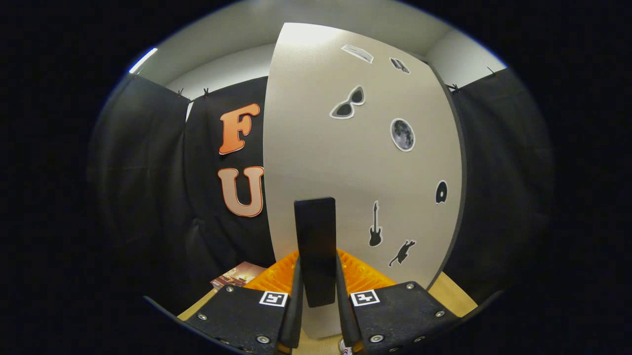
Query: The spot at pixel (248, 262) — depth? In inches, please. Reply in plain English.
Result: Depth: 31.4 inches.
Query: Any idea how far the spot at pixel (197, 110) is from the spot at pixel (256, 170)? In inches, please. Reply in plain English.
Result: That's roughly 28.8 inches.
Query: In this picture, how far from the camera is the spot at pixel (234, 236)? In inches, please. Reply in plain English.
Result: I'd say 31.1 inches.
Query: How far back from the lens is the spot at pixel (197, 110)? In inches, please. Reply in plain English.
Result: 29.3 inches from the camera.
Query: distance camera the spot at pixel (254, 120)
In inches, please. Reply in plain English.
Result: The depth is 29.5 inches.
Query: Quick check: how far is the spot at pixel (234, 236) from the spot at pixel (248, 262)? In inches, please. Reply in plain English.
Result: The distance is about 8.0 inches.
Query: I want to know how far the spot at pixel (256, 170) is from the camera. In inches, please. Reply in plain English.
Result: The depth is 28.8 inches.
Query: The spot at pixel (254, 120) and the spot at pixel (255, 105): distance? In inches, please. Reply in plain English.
Result: About 4.7 inches.
